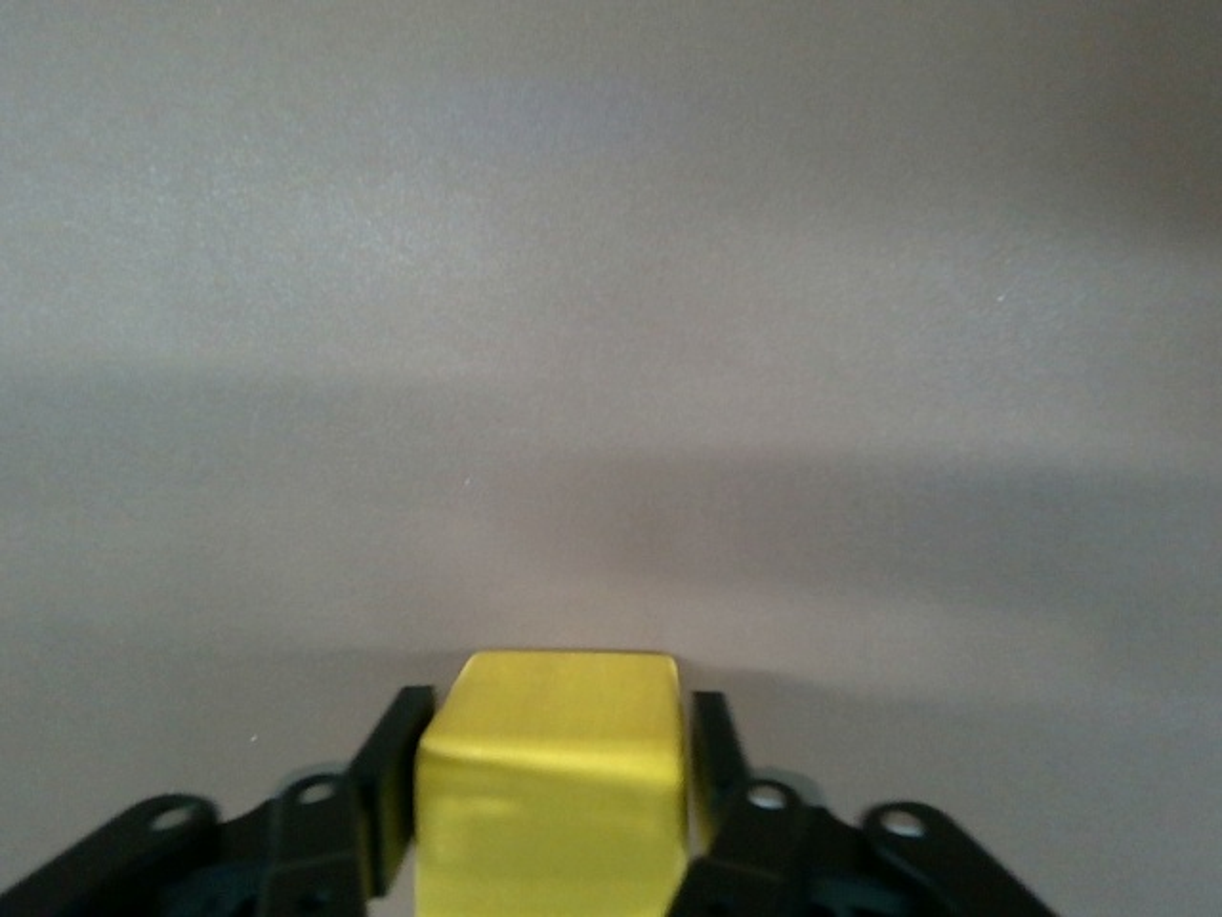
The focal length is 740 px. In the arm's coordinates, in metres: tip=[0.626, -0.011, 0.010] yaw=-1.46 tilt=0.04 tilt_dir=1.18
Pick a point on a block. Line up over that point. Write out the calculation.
Block: at (550, 774)
Where the gripper would land: (567, 730)
Offset right in the image ≈ 0.000 m
Offset up in the image ≈ 0.006 m, ignoring height (the point only appears below the landing spot because of the viewpoint)
Image right, in the arm's axes = (cos(yaw), sin(yaw)) = (cos(-1.46), sin(-1.46)) = (0.111, -0.994)
Image up, in the arm's axes = (-sin(yaw), cos(yaw)) = (0.994, 0.111)
Move = offset right × image right + offset up × image up = 0.000 × (0.111, -0.994) + 0.006 × (0.994, 0.111) = (0.006, 0.001) m
Goal = tip + move = (0.626, -0.011) + (0.006, 0.001) = (0.632, -0.010) m
Length of the move = √(0.006² + 0.001²) = 0.006 m
Lined up before the move (within 0.02 m)? 0.006 < 0.02, so yes
